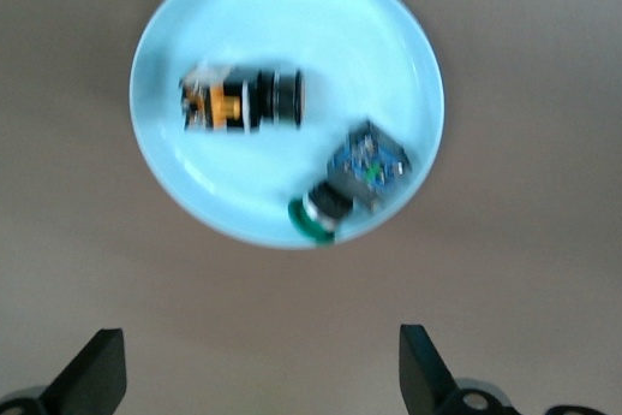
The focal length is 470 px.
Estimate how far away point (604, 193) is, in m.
0.302
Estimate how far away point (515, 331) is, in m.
0.366
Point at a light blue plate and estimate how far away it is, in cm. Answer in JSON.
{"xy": [288, 10], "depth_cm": 26.0}
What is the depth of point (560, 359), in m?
0.376
